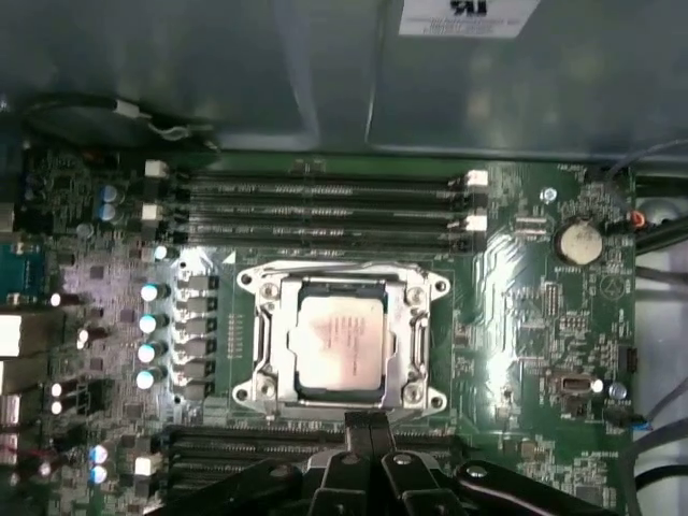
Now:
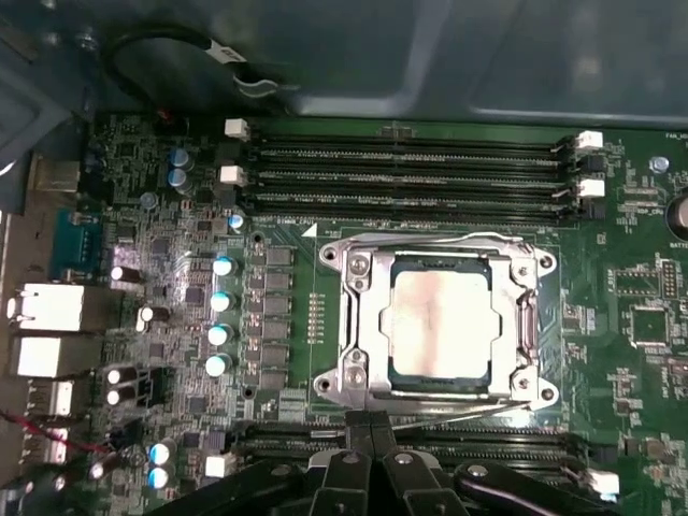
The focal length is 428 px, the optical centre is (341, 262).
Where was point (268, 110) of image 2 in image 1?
[190, 146]
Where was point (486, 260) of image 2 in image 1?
[384, 286]
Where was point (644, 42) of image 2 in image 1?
[499, 107]
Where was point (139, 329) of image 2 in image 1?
[79, 346]
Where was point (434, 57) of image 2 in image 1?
[321, 113]
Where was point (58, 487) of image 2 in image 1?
[13, 482]
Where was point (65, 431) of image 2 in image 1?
[15, 438]
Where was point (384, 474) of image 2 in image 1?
on the gripper
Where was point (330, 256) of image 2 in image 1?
[247, 281]
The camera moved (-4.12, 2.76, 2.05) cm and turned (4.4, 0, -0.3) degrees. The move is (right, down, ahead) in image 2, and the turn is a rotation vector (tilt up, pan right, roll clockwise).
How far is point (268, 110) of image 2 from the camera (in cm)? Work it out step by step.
In image 1: (190, 146)
Lens distortion: small
With the camera's turn undone = (190, 146) rotated by (-4.4, 0, 0.3) degrees = (193, 180)
Disparity in x = 193 - 268 = -75 px
Pixels from centre = 193 - 341 = -148 px
Depth = (focal length · move right - pixels from centre · move ahead) / disparity = (428 · (-4.12) - (-148) · 2.05) / (-75) = (-1763.36 - (-303.4)) / (-75) = -1459.96 / (-75) = 19.5 cm
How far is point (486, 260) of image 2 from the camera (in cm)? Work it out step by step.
In image 1: (384, 286)
Lens distortion: small
With the camera's turn undone = (384, 286) rotated by (-4.4, 0, 0.3) degrees = (384, 319)
Disparity in x = 384 - 486 = -102 px
Pixels from centre = 384 - 341 = 43 px
Depth = (focal length · move right - pixels from centre · move ahead) / disparity = (428 · (-4.12) - 43 · 2.05) / (-102) = (-1763.36 - 88.15) / (-102) = -1851.51 / (-102) = 18.2 cm
